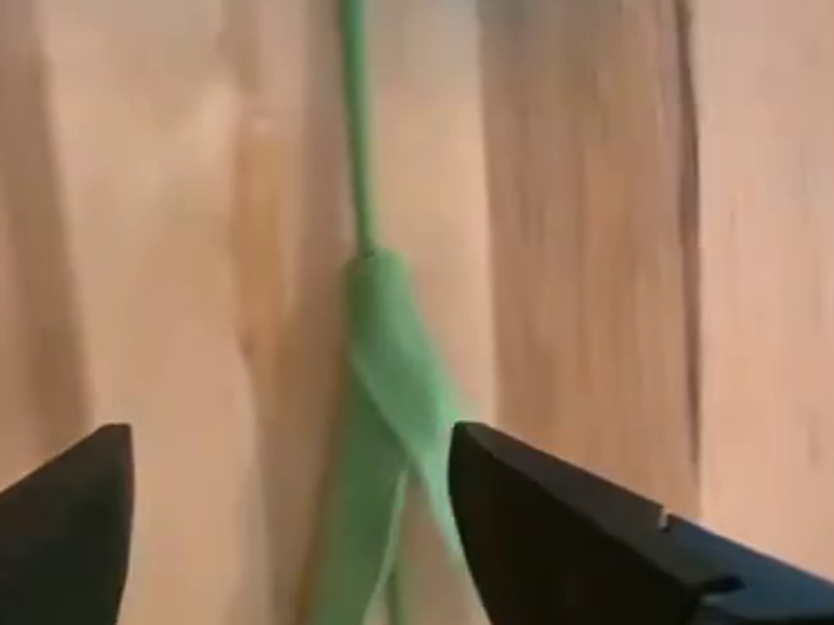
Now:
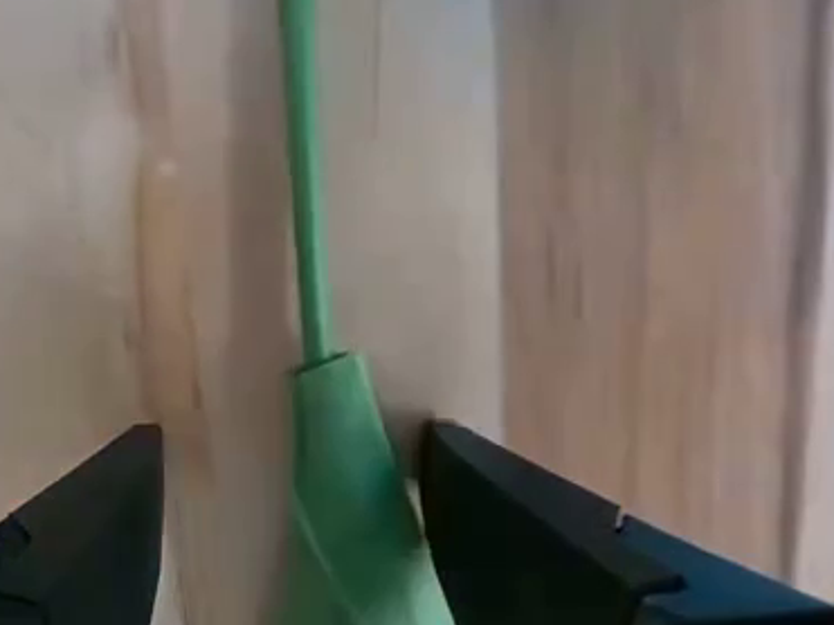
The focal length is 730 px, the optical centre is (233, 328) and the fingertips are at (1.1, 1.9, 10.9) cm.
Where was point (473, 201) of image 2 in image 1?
[468, 170]
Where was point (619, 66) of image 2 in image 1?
[563, 60]
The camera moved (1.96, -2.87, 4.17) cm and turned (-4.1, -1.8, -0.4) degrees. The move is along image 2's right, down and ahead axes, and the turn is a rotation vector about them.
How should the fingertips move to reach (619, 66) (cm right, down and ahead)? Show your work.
Same point in image 1: (563, 60)
Lens distortion: small
Corrected for the turn = (563, 60) rotated by (4.1, 1.8, 0.4) degrees = (604, -3)
Parallax in y = -3 − 66 = -69 px
Pixels from centre = -3 − 328 = -331 px
Depth = (focal length × move down − pixels from centre × move ahead) ÷ parallax = (730 × (-2.87) − (-331) × 4.17) ÷ (-69) = (-2095.1 − (-1380.27)) ÷ (-69) = -714.83 ÷ (-69) = 10.4 cm
Right of the camera = (x − centre x) × depth ÷ focal length = (619 − 233) × 10.4 ÷ 730 = 5.5 cm
Down from the camera = (y − centre y) × depth ÷ focal length = (66 − 328) × 10.4 ÷ 730 = -3.7 cm
Offset = (right, down, depth) − fingertips = (5.5, -3.7, 10.4) − (1.1, 1.9, 10.9) = (4.4, -5.6, -0.5) cm
Between the fingers? no
